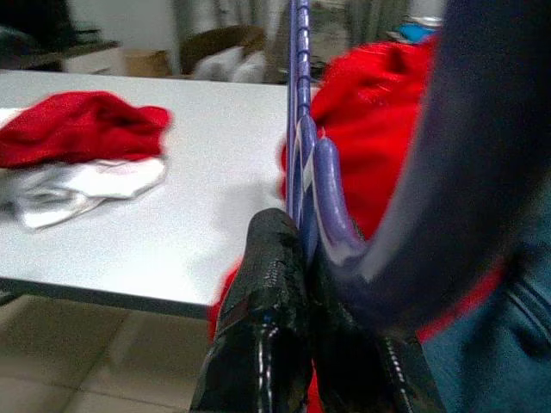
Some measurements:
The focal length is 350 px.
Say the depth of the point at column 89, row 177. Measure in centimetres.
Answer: Looks like 35.4 cm.
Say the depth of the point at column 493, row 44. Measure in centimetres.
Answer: Looks like 3.4 cm.
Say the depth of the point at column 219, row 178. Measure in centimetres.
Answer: Looks like 39.7 cm.
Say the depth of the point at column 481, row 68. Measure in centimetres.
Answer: Looks like 3.6 cm.
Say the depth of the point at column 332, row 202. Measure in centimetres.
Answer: Looks like 6.5 cm.
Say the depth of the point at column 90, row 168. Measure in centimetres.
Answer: Looks like 36.4 cm.
